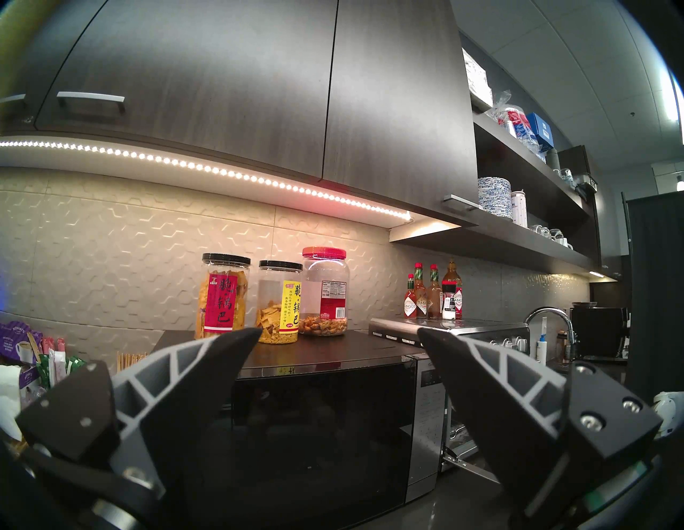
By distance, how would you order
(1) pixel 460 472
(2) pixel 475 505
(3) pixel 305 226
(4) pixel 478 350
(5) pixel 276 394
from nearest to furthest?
(4) pixel 478 350 → (5) pixel 276 394 → (2) pixel 475 505 → (1) pixel 460 472 → (3) pixel 305 226

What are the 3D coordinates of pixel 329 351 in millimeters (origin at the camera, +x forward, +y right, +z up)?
(480, -21, -165)

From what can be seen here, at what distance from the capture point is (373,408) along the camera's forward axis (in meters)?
0.399

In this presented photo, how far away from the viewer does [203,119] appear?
1.147 ft

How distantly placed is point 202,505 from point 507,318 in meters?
1.558

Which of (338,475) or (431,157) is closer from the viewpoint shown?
(338,475)

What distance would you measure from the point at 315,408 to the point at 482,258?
3.742 feet

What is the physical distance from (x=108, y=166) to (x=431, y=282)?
91.2cm

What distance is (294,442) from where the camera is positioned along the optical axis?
1.083 feet

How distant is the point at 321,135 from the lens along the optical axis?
445 millimetres

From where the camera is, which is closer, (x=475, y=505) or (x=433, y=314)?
(x=475, y=505)

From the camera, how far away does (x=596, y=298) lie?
2174mm

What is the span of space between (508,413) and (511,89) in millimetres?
2503

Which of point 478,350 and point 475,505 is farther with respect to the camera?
point 475,505

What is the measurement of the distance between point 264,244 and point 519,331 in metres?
0.755

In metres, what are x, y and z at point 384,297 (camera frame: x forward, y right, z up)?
(0.927, 0.159, -0.123)

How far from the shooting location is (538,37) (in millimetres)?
1299

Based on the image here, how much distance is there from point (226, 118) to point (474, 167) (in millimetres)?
616

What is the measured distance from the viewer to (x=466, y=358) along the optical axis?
0.272 feet

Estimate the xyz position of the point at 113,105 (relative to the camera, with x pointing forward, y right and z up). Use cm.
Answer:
(28.5, -31.7, 22.0)

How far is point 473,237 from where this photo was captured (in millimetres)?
801

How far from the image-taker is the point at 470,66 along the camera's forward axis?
2.480 feet

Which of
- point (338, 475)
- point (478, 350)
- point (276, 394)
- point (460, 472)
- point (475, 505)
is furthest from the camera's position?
point (460, 472)
